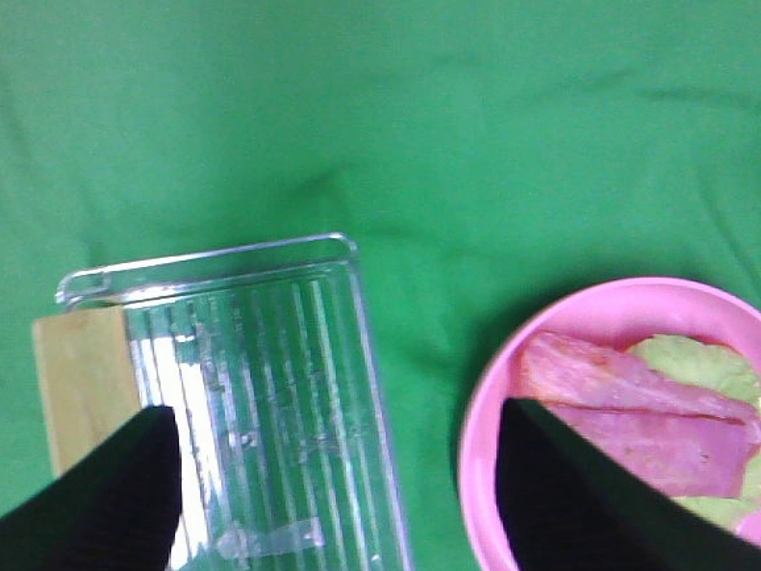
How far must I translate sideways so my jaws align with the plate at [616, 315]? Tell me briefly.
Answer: 6.2 inches to the right, roughly.
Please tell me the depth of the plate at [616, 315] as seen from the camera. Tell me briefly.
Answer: About 14.1 inches.
